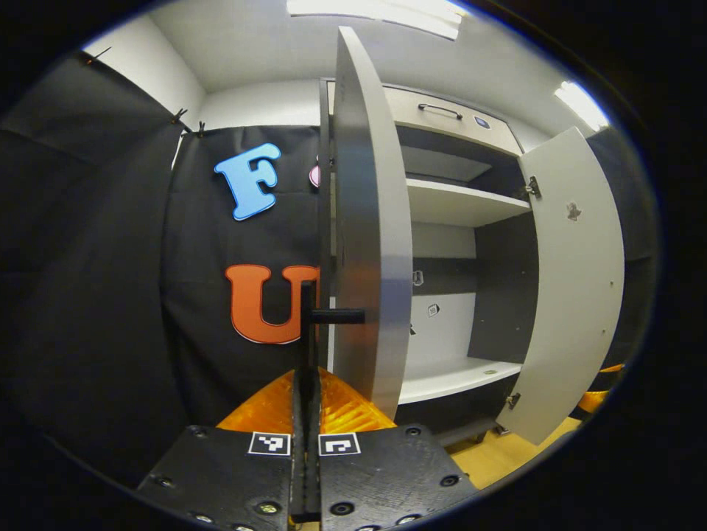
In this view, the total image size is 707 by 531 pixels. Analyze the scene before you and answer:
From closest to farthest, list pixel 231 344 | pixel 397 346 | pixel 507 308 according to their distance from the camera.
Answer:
pixel 397 346 < pixel 507 308 < pixel 231 344

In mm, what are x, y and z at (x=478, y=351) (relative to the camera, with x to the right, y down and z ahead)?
(410, 300, 631)

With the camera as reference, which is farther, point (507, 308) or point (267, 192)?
point (267, 192)

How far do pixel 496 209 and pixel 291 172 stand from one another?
2.226 feet

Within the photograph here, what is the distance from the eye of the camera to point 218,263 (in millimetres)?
677

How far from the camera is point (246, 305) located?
686mm

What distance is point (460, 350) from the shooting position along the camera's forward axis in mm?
680

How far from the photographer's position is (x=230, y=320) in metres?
0.666

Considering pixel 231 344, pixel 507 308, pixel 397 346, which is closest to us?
pixel 397 346

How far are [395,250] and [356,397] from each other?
0.088 metres

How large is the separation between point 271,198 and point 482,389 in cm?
99.0

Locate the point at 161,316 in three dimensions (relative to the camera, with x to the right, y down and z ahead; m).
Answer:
(-0.574, 0.177, 0.524)

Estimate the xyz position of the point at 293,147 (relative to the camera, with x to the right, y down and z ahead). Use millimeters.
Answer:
(-212, -519, 785)

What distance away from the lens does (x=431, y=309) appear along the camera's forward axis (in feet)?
2.128

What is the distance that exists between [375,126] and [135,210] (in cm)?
68.4

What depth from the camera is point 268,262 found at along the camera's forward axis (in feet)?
2.376

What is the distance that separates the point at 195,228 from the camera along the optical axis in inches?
25.25

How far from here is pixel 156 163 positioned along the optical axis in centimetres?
48.0

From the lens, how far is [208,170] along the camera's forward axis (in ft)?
2.255

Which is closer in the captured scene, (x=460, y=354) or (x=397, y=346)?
(x=397, y=346)

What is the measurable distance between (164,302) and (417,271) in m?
0.803

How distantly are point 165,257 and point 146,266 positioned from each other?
0.365ft
